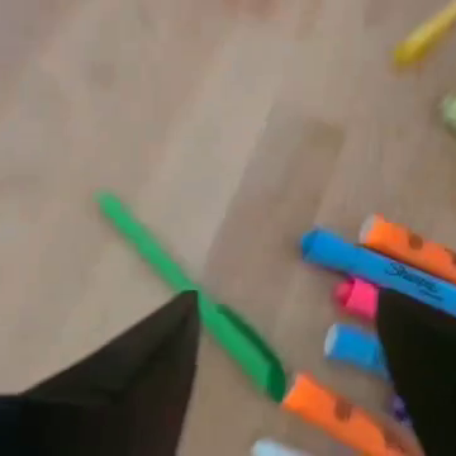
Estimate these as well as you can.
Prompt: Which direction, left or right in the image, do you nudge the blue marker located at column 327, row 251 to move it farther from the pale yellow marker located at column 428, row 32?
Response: left

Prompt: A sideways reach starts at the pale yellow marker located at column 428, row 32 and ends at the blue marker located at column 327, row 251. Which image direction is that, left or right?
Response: left

